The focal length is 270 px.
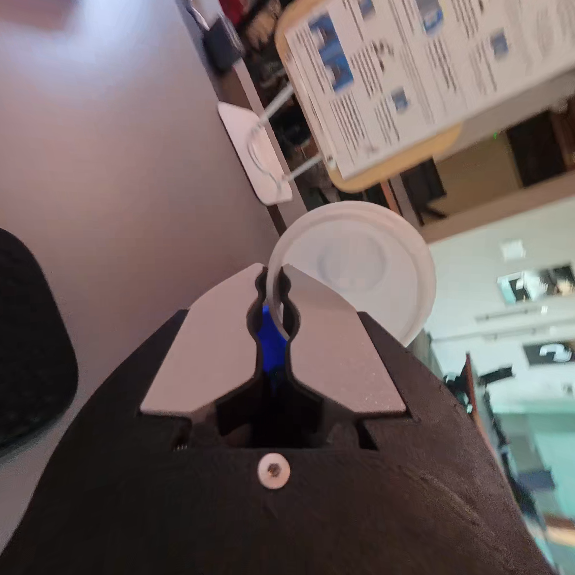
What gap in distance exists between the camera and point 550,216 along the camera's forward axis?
12.159 ft

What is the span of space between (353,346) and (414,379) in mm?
18

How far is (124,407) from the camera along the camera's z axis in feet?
0.206

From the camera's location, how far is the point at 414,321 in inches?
5.26

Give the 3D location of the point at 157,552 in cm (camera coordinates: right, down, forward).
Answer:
(-2.0, 4.0, 4.0)

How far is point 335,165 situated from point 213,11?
0.510m

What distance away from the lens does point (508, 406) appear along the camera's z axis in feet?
15.627

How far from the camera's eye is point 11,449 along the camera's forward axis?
199 mm

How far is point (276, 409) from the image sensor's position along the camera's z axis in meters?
0.368

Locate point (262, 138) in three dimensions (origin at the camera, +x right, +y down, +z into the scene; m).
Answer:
(-0.064, -0.361, 0.648)

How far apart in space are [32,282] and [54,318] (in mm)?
35

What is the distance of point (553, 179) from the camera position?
4.207 m

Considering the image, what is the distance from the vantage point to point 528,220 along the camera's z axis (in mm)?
3817

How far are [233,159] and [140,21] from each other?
25.1 centimetres

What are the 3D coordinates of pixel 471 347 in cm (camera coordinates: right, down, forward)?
(301.2, 98.0, 465.9)

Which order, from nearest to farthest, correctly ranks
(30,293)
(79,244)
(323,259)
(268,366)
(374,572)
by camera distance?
(374,572) → (323,259) → (30,293) → (79,244) → (268,366)

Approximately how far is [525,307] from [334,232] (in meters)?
5.290

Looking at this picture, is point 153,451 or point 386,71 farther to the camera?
point 386,71

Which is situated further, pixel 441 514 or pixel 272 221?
pixel 272 221

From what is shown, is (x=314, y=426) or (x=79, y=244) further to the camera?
(x=79, y=244)

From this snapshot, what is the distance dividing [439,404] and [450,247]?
495.9cm

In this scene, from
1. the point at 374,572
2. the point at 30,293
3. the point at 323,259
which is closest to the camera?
the point at 374,572

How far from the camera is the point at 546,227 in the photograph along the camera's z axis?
376.2 centimetres
